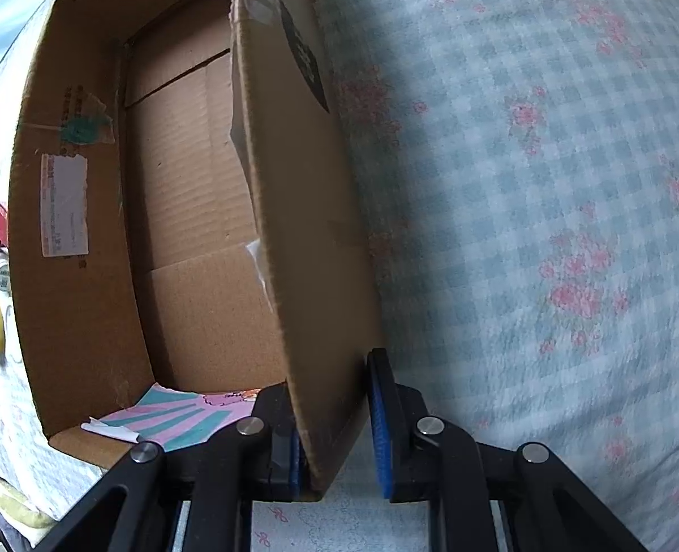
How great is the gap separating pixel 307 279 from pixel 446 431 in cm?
5.6

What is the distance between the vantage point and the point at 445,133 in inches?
6.95

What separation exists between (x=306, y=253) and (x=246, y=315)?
0.118 meters

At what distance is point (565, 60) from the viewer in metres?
0.151

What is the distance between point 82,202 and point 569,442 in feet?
1.117

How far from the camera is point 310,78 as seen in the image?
0.460 feet

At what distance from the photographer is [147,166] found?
0.723 ft

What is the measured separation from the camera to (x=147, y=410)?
0.594 ft

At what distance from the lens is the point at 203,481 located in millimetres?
59

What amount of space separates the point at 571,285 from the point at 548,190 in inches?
2.06

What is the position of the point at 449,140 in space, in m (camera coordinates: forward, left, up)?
(0.176, -0.060, 0.073)

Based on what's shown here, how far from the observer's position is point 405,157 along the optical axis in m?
0.183

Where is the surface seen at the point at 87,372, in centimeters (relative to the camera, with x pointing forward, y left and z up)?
(17.2, 15.4, -6.1)

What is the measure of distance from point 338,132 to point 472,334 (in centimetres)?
12.8

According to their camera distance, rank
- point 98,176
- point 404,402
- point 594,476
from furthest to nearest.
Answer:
point 98,176 → point 594,476 → point 404,402

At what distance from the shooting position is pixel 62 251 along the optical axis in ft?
0.565

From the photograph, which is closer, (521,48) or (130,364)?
(521,48)

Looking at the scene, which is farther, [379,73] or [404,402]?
[379,73]

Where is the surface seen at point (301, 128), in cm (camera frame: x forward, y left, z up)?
(12.0, 1.3, 5.3)

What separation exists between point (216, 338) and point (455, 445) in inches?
6.91

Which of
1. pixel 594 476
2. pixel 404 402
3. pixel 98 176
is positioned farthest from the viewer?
pixel 98 176

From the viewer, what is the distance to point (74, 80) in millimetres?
178
